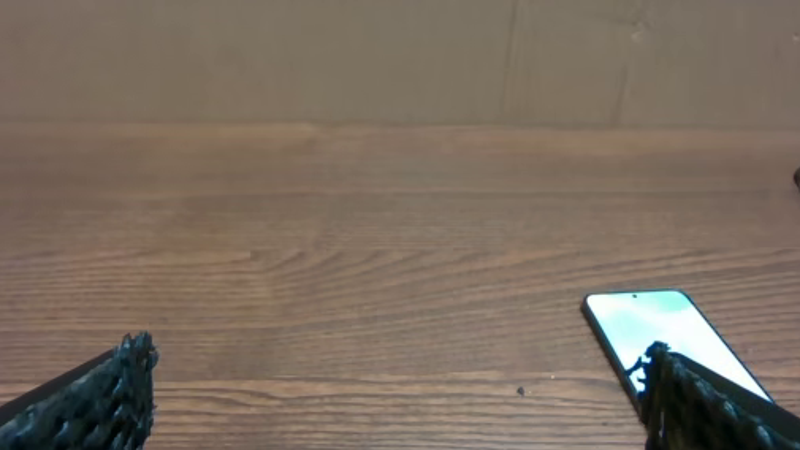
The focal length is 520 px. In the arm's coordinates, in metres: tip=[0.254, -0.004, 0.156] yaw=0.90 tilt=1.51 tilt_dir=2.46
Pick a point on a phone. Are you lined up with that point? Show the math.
Phone: pixel (636, 317)
Spot straight below the gripper: below the picture
Error right in the picture ≈ 0.161 m
Error up in the picture ≈ 0.185 m
Picture right, in the arm's axes = (cos(yaw), sin(yaw)) = (cos(0.90), sin(0.90)) = (0.622, 0.783)
Picture up, in the arm's axes = (-sin(yaw), cos(yaw)) = (-0.783, 0.622)
Move = error right × picture right + error up × picture up = 0.161 × (0.622, 0.783) + 0.185 × (-0.783, 0.622) = (-0.045, 0.241) m
Target = tip + move = (0.254, -0.004) + (-0.045, 0.241) = (0.209, 0.237) m
Length of the move = √((-0.045)² + 0.241²) = 0.245 m
Lined up (within 0.02 m)? 0.245 ≥ 0.02, so no
